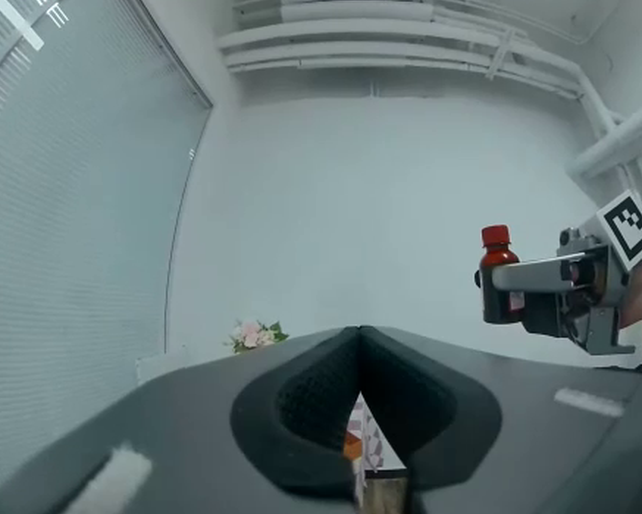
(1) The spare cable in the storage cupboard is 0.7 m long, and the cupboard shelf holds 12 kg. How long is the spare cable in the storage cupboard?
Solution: The spare cable is 0.7 m long.
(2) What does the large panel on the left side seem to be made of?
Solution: Frosted or ribbed glass
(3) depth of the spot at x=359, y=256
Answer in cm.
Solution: 118.2 cm.
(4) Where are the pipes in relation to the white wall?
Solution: The pipes run along the top of the white wall, near the ceiling.
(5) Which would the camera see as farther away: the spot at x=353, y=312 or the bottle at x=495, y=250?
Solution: The spot at x=353, y=312.
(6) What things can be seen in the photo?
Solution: Bottle, grippers, flowers, pipes, wall, black-and-white marker
